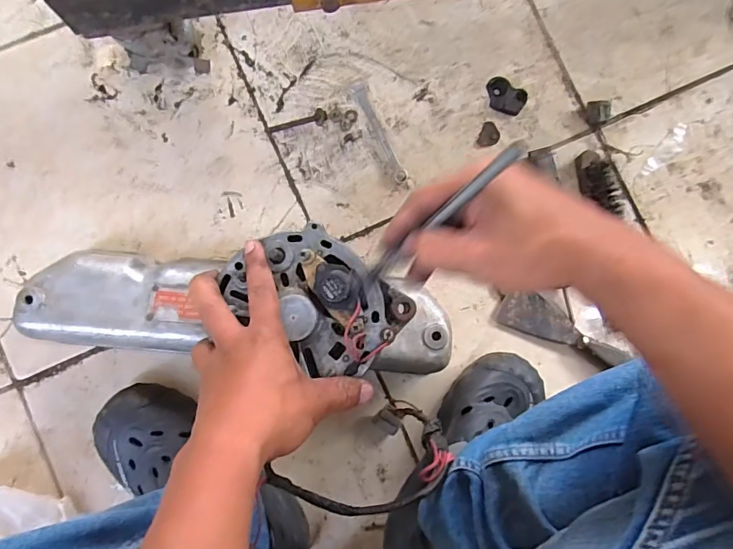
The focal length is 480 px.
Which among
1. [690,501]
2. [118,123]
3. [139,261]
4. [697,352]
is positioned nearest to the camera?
[697,352]

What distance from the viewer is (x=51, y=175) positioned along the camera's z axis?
59.7cm

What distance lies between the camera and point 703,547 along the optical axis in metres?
0.265

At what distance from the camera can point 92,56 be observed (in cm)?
61.0

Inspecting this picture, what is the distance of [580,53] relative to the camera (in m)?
0.642

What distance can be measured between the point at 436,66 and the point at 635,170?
11.94 inches

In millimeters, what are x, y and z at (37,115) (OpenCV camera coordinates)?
(-413, -200, 598)

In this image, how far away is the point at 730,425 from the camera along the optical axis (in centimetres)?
22.9

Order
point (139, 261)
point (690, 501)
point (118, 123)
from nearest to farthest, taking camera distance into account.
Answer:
point (690, 501), point (139, 261), point (118, 123)

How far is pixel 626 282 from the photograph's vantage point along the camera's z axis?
0.243m

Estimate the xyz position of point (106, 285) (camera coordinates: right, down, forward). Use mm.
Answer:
(-283, 12, 518)

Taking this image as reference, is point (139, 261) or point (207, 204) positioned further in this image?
point (207, 204)

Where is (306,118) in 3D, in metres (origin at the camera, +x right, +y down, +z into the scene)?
(-0.078, -0.204, 0.619)

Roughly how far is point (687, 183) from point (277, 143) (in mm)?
559

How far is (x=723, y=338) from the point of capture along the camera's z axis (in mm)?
222

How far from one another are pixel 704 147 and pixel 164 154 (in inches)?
28.26

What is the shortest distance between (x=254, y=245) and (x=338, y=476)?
358 millimetres

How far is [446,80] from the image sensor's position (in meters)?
0.637

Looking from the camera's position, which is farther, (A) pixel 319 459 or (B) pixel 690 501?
(A) pixel 319 459

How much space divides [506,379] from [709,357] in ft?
1.141

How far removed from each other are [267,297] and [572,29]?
0.575 meters

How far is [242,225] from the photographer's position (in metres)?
0.608
